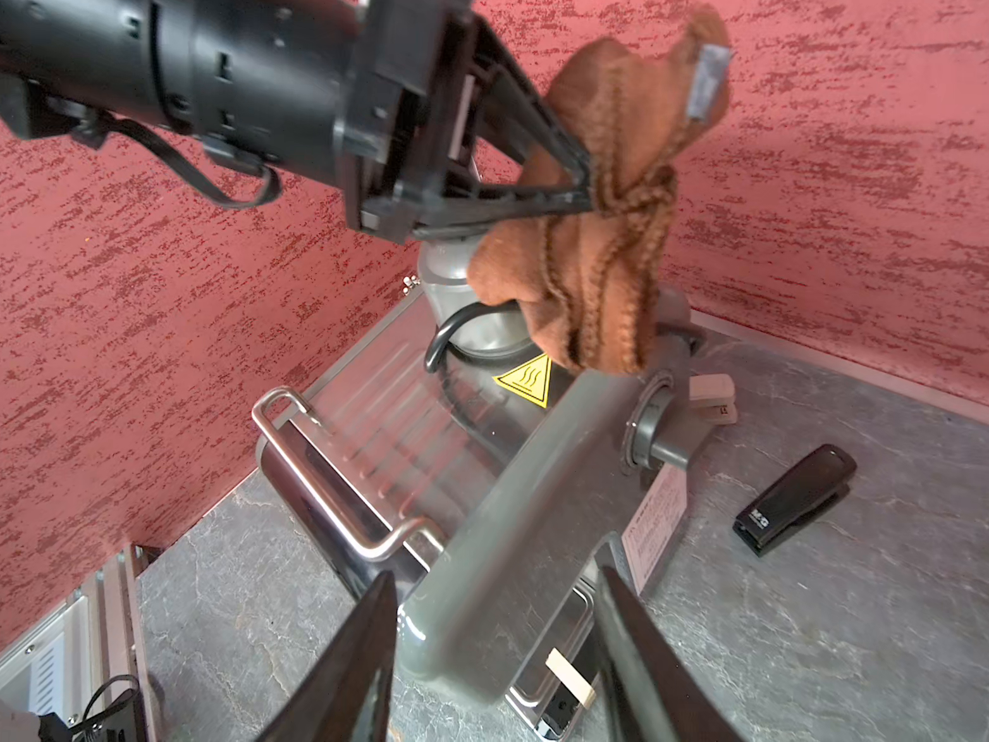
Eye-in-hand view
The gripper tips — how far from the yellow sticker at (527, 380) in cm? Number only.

11.7

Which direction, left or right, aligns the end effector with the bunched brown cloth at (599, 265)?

right

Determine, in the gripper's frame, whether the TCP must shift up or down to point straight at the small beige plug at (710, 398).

down

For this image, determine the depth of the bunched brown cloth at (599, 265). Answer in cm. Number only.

16.7

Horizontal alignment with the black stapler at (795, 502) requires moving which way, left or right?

right

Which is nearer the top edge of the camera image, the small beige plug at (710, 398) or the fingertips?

the small beige plug at (710, 398)

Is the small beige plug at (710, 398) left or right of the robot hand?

right

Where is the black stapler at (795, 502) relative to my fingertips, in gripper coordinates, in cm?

25.0 to the right, then 16.9 down, then 20.1 forward

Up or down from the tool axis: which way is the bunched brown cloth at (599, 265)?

up

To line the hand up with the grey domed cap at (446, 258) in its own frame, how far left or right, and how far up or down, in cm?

2.2 to the left, then 3.6 up

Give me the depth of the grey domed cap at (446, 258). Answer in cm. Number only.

20.3

